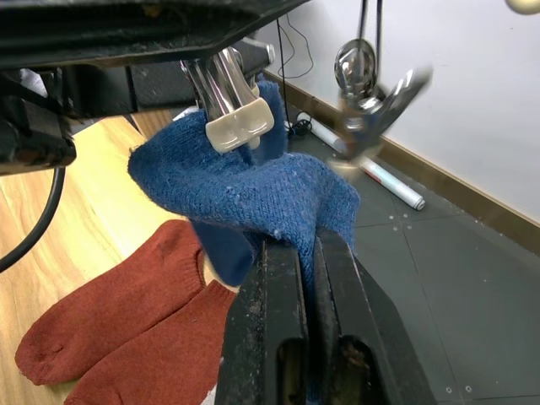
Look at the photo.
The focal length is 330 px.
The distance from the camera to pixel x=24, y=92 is 0.096m.
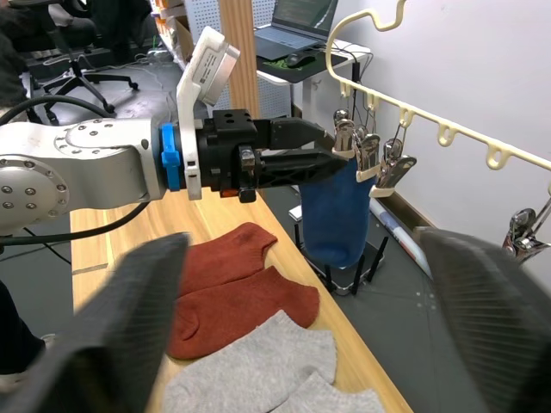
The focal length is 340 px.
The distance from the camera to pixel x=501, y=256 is 0.077m.
